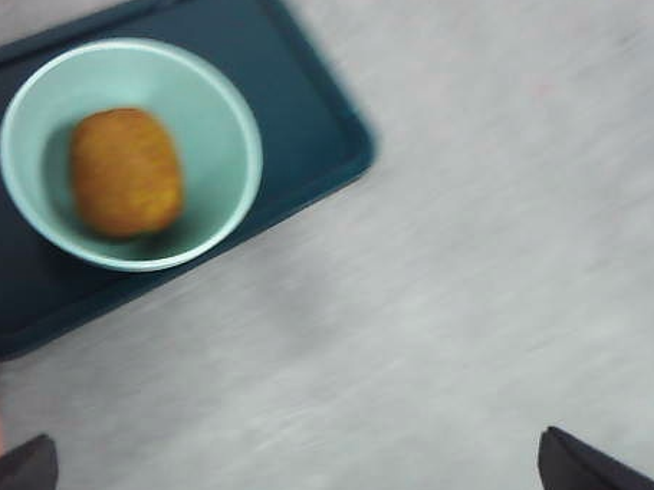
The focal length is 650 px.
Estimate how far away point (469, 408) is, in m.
0.39
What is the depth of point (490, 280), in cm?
41.4
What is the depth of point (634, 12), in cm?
50.9
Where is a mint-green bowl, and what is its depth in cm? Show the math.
Position in the image: (151, 75)
Edge pixels: (44, 67), (219, 241)
Size in the image = √((219 - 44)² + (241 - 67)²) = 247 px
True size ≈ 12.4 cm
Distance = focal length · true size / size in the image = 650 · 12.4 / 247 = 32.6 cm
